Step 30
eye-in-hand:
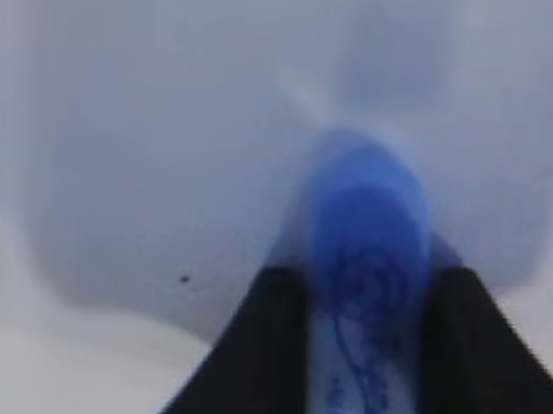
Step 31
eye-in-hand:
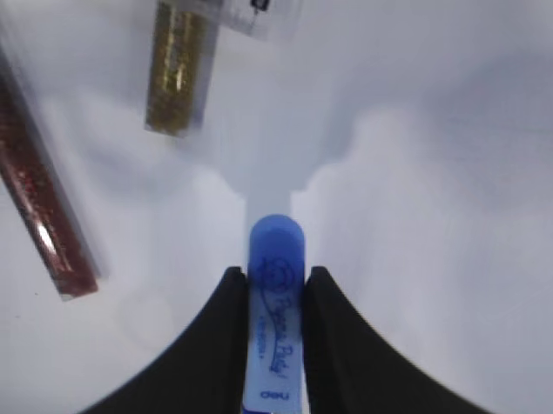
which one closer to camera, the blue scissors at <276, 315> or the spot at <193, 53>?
blue scissors at <276, 315>
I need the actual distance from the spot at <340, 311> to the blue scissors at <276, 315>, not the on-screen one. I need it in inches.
0.9
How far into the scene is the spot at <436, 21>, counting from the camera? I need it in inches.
5.3
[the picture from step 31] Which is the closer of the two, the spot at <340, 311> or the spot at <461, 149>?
spot at <340, 311>
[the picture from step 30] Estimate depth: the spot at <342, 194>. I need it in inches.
4.3
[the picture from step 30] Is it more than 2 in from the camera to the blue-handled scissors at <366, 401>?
Yes
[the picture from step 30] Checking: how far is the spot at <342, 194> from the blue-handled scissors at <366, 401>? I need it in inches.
1.0
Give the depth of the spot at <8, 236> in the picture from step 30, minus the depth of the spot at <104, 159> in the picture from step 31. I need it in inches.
-1.6
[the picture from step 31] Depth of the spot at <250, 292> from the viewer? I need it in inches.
4.3
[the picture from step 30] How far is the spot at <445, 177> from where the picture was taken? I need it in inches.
4.4
